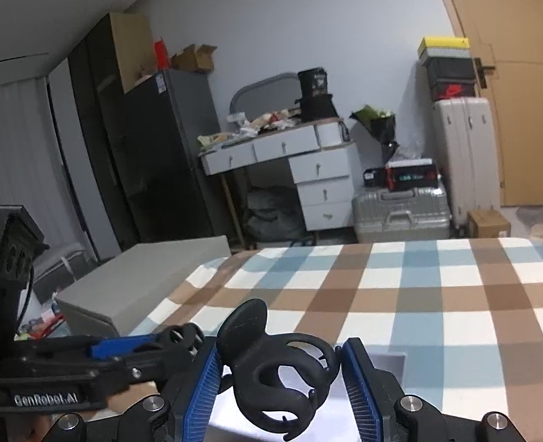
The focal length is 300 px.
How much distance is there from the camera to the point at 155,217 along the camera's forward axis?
234.0cm

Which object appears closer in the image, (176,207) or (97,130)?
(176,207)

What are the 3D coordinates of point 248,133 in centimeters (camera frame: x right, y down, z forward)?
(-14.2, -53.8, 180.1)

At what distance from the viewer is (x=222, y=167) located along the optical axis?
192.2cm

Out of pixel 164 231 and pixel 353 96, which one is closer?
pixel 353 96

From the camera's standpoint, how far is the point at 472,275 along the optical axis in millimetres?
367

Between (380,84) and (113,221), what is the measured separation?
2.58 metres

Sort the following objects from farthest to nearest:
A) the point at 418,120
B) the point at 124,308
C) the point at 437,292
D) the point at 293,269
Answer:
1. the point at 418,120
2. the point at 293,269
3. the point at 124,308
4. the point at 437,292

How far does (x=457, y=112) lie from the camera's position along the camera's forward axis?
1.20 metres

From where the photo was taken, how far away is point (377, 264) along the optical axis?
1.592ft

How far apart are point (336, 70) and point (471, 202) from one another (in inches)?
47.64

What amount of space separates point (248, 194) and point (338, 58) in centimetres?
115.3

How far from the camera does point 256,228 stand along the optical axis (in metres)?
2.02

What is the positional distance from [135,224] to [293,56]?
75.22 inches

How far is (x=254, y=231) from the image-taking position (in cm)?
202.5

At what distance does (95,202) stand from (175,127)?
142.3 cm

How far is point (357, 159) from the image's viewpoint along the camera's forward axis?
73.15 inches

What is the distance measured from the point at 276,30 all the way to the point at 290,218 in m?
1.40

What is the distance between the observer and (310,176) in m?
1.70

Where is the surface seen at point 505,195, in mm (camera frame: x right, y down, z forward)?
(1574, -241, 1601)

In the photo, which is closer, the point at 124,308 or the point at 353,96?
the point at 124,308

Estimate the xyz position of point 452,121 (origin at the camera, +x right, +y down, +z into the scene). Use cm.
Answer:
(86.3, -51.8, 122.7)

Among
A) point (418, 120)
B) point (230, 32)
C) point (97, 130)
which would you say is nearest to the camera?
point (418, 120)
